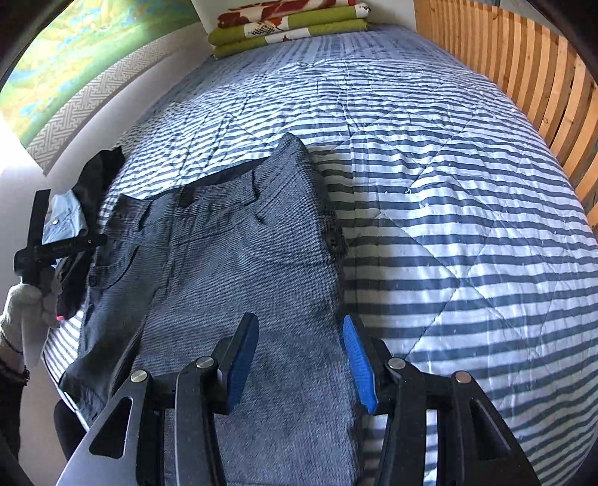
**Question:** Estimate how far from the lens the point at 358,172 is.
[A] 12.7 centimetres
[B] 3.2 centimetres
[C] 6.4 centimetres
[D] 25.1 centimetres
**Answer:** D

**Question:** Estimate how far from the lens the point at 355,121 is.
[A] 18.1 centimetres
[B] 29.4 centimetres
**Answer:** B

**Question:** Estimate how far from the lens the point at 281,446 is.
[A] 14.1 centimetres
[B] 29.1 centimetres
**Answer:** A

**Question:** Estimate how far from the lens the point at 228,438 is.
[A] 56.1 centimetres
[B] 107.0 centimetres
[C] 29.4 centimetres
[D] 15.4 centimetres
**Answer:** D

**Question:** Estimate how far from the lens the point at 252,147 is.
[A] 32.2 centimetres
[B] 52.3 centimetres
[C] 19.9 centimetres
**Answer:** A

**Question:** Estimate how far from the lens the point at 381,101 is.
[A] 47.5 centimetres
[B] 31.0 centimetres
**Answer:** B

